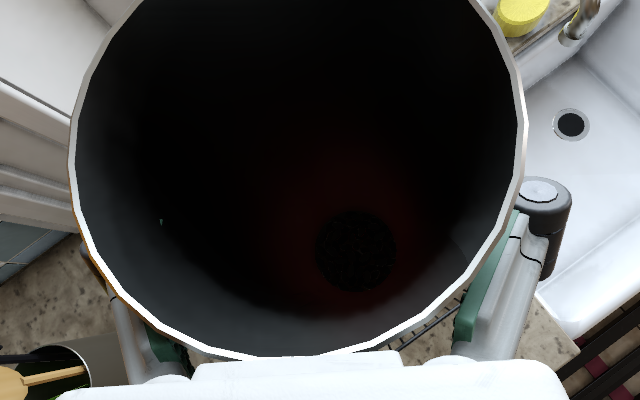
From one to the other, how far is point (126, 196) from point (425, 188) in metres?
0.13

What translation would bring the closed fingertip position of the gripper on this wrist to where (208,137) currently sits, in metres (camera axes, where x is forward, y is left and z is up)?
(-0.003, 0.042, 0.008)

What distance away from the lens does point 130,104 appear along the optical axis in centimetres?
11.3

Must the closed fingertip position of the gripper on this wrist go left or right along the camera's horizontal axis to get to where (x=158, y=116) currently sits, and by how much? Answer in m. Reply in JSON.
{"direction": "left", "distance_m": 0.049}

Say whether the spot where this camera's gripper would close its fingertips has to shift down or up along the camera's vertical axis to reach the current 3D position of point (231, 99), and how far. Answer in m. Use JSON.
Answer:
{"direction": "up", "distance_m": 0.022}

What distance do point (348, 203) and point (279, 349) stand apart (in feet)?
0.92

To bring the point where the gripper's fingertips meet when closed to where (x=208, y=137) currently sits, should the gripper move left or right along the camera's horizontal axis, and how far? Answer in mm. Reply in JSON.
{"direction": "left", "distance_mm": 42}

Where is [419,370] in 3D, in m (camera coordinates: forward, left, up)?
(0.059, -0.014, -0.024)

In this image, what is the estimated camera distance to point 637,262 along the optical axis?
2.266 feet

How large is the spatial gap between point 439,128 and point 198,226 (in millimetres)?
91

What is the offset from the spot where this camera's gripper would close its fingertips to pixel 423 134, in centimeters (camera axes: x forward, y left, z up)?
(0.2, -4.0, 1.0)

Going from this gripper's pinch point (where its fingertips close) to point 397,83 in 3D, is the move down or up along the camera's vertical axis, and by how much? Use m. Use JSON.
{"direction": "up", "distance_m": 0.026}

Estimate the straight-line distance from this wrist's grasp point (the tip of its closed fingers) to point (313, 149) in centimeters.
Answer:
7.4

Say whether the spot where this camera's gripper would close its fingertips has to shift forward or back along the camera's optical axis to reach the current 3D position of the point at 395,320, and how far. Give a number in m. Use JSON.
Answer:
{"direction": "back", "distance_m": 0.072}

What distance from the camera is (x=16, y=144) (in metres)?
0.51

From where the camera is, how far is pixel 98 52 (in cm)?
9.8

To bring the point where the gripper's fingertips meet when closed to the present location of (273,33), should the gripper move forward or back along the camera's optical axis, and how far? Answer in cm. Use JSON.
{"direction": "back", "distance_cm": 2.4}

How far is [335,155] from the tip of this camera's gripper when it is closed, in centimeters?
8.9

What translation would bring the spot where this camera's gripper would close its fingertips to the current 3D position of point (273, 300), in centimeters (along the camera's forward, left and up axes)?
(0.7, 1.9, -5.5)

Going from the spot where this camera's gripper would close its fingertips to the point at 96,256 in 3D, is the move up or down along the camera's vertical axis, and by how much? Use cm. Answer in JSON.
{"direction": "down", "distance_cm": 2.7}
